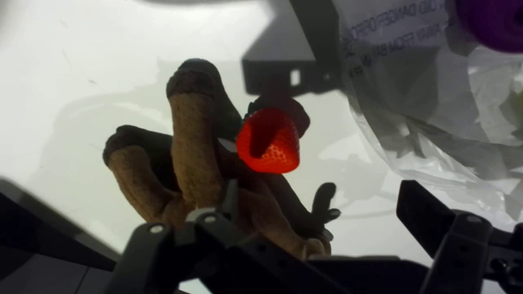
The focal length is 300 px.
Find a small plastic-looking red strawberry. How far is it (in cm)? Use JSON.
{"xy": [274, 143], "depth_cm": 19.0}
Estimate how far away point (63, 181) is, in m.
0.278
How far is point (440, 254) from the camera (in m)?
0.089
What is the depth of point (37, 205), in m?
0.301
